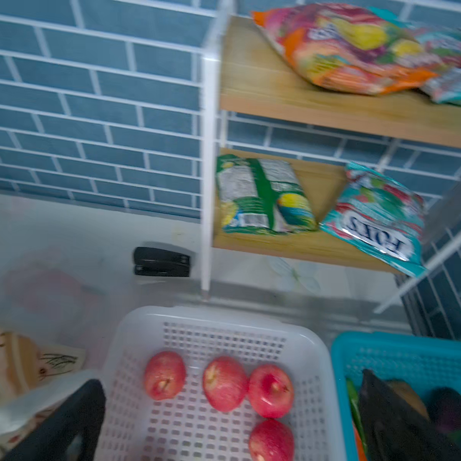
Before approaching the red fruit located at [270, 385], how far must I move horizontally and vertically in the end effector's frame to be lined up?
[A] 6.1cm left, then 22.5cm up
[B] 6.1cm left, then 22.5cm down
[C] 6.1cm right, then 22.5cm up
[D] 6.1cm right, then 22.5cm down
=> D
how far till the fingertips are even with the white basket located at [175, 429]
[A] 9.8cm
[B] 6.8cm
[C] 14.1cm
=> C
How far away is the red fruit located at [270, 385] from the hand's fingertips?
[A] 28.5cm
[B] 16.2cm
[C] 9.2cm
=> A
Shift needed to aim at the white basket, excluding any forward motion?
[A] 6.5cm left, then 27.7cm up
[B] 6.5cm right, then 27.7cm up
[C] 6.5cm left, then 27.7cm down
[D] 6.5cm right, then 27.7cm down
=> C
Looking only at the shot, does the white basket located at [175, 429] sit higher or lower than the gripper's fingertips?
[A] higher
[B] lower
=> B
